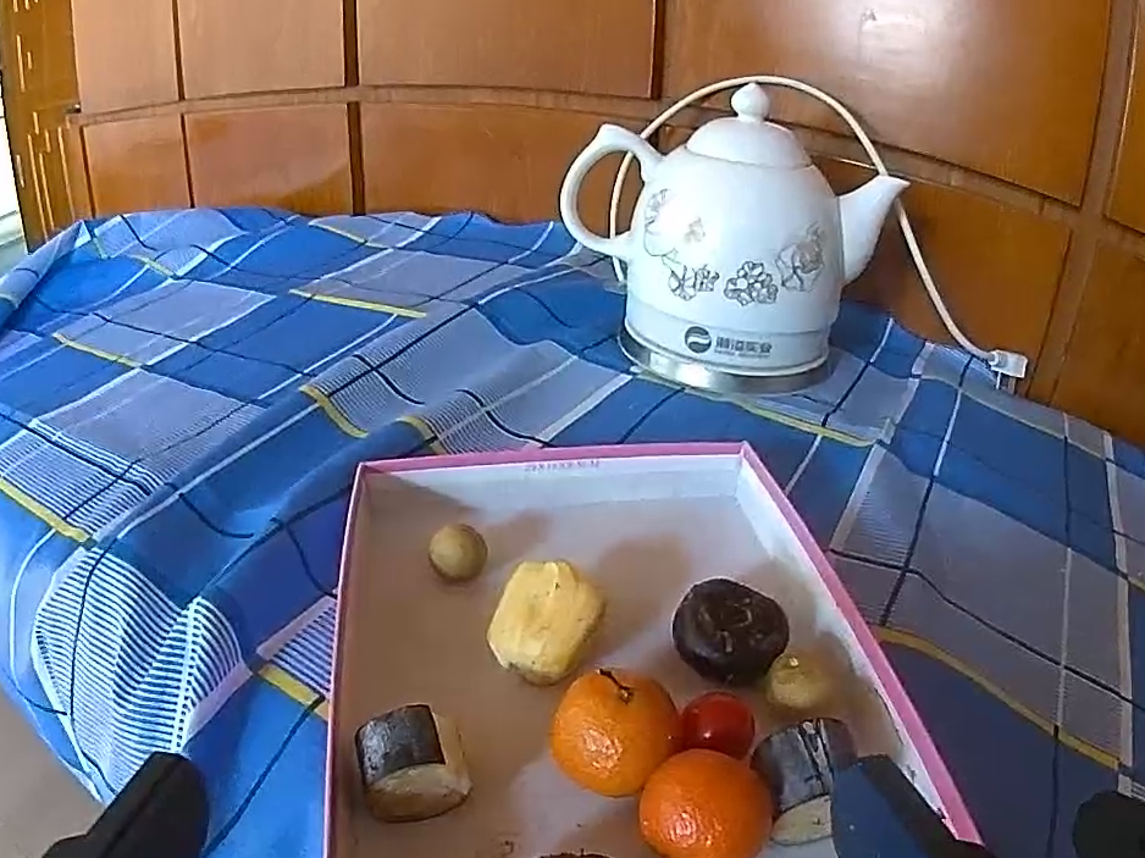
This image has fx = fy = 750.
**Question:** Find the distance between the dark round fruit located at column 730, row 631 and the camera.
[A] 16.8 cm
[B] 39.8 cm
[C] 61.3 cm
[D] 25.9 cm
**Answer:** [D] 25.9 cm

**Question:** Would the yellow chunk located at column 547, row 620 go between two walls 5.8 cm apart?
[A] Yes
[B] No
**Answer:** [A] Yes

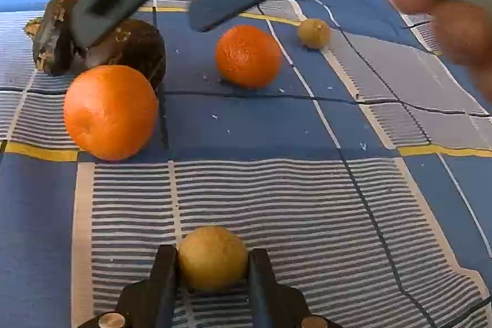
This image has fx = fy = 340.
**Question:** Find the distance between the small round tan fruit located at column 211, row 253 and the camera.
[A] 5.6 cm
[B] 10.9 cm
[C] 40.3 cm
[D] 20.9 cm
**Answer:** [B] 10.9 cm

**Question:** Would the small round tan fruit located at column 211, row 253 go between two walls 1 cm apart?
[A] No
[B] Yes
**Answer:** [A] No

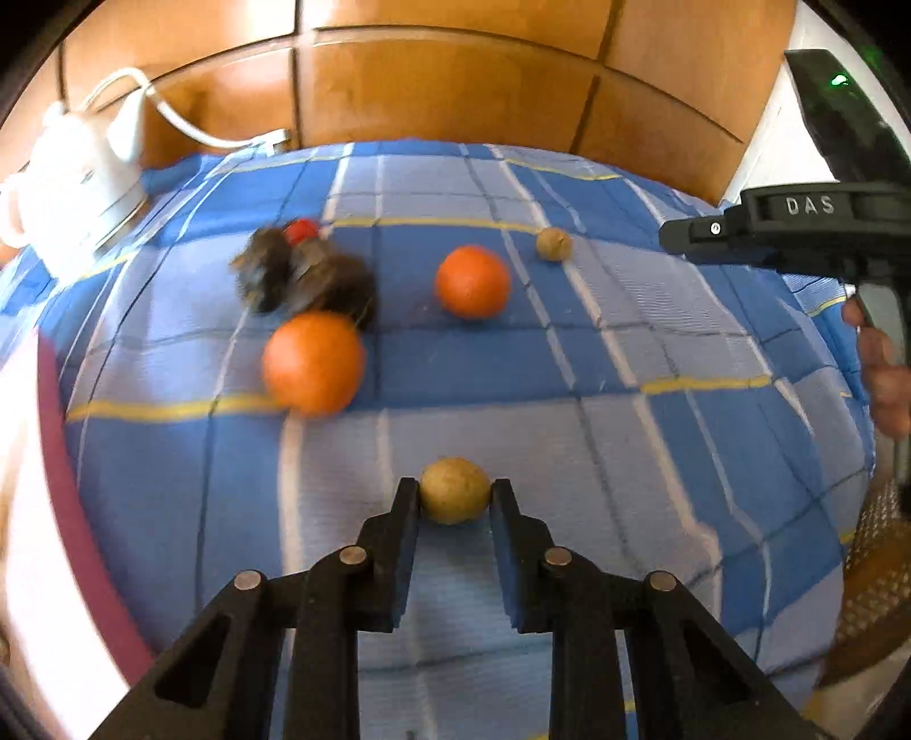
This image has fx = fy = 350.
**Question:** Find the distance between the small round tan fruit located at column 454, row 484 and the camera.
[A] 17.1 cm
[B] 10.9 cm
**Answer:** [B] 10.9 cm

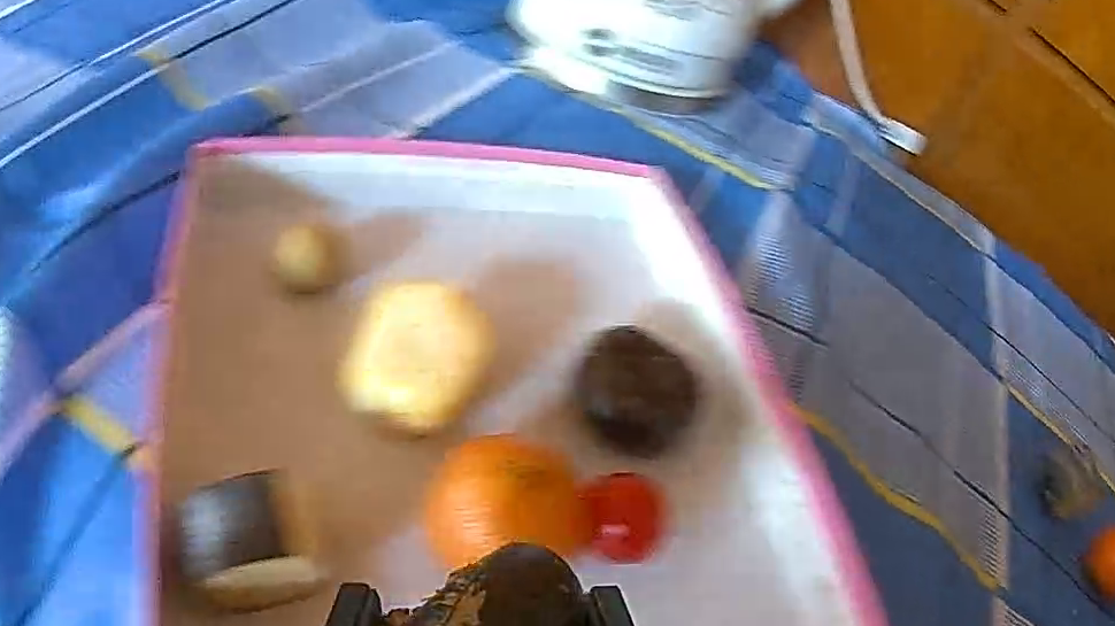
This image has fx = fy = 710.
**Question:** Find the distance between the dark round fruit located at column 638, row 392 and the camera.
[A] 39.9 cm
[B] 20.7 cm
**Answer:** [B] 20.7 cm

